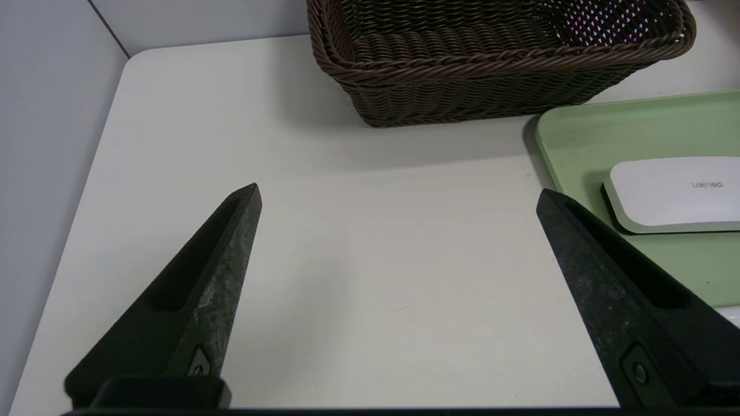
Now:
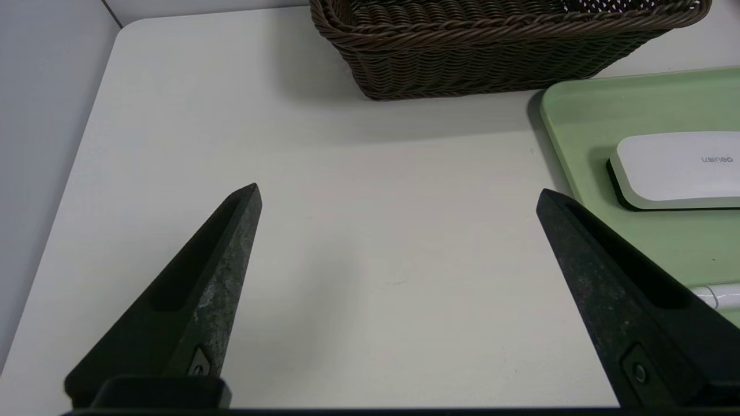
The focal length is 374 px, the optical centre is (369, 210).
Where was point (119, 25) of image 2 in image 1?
[127, 55]
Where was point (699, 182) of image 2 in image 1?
[690, 207]
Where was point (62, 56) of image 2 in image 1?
[73, 89]
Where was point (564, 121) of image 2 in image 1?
[559, 146]
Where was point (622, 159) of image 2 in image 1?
[615, 184]
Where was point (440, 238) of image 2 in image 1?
[440, 263]
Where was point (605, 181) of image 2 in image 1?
[600, 205]
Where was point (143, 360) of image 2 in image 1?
on the gripper
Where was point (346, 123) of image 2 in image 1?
[347, 150]
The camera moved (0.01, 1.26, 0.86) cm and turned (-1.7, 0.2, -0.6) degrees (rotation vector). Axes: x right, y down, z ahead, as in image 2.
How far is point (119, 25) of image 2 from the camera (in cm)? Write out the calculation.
In image 1: (127, 55)
Lens distortion: small
With the camera's turn undone = (127, 55) rotated by (1.7, -0.2, 0.6) degrees = (124, 39)
Parallax in y = 39 − 25 = 14 px
Pixels from centre = 39 − 210 = -171 px
Depth = (focal length × move down − pixels from centre × move ahead) ÷ parallax = (374 × 1.26 − (-171) × 0.86) ÷ 14 = (471.24 − (-147.06)) ÷ 14 = 618.3 ÷ 14 = 44.2 cm
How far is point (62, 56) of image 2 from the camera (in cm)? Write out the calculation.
In image 1: (73, 89)
Lens distortion: small
With the camera's turn undone = (73, 89) rotated by (1.7, -0.2, 0.6) degrees = (69, 73)
Parallax in y = 73 − 56 = 17 px
Pixels from centre = 73 − 210 = -137 px
Depth = (focal length × move down − pixels from centre × move ahead) ÷ parallax = (374 × 1.26 − (-137) × 0.86) ÷ 17 = (471.24 − (-117.82)) ÷ 17 = 589.06 ÷ 17 = 34.7 cm
